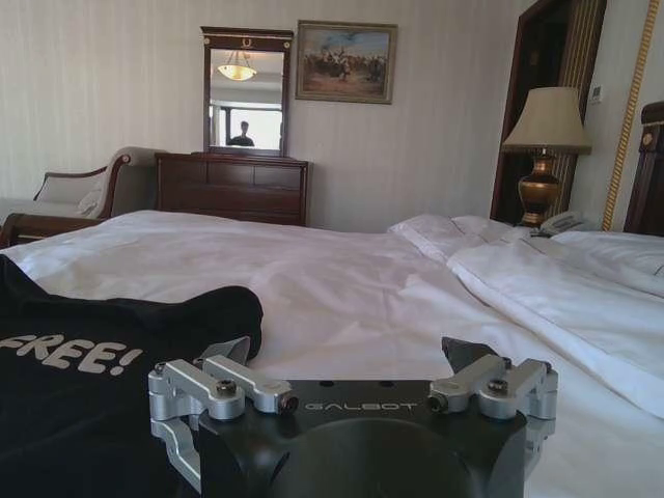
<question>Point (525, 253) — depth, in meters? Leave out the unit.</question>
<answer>0.847</answer>
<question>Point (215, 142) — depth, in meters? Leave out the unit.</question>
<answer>3.460</answer>
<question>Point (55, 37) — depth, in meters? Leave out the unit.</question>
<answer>3.367</answer>
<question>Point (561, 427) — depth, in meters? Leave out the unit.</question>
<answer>0.378</answer>
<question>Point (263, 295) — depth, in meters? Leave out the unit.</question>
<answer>0.732</answer>
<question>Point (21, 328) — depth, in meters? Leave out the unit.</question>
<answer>0.539</answer>
